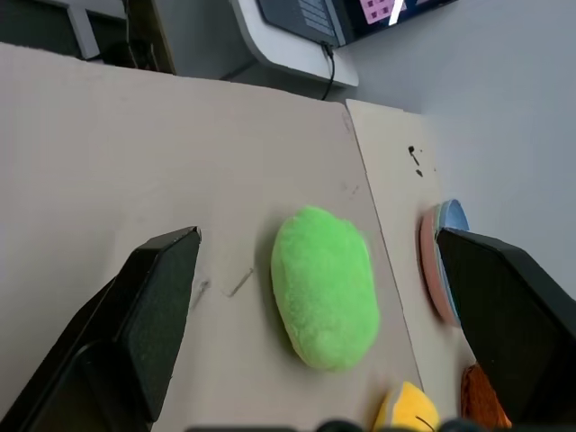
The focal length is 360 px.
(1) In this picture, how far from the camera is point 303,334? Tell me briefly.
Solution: Depth: 0.220 metres.
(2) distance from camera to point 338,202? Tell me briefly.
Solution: 0.359 metres.
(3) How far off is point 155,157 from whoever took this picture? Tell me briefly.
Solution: Maybe 0.183 metres.
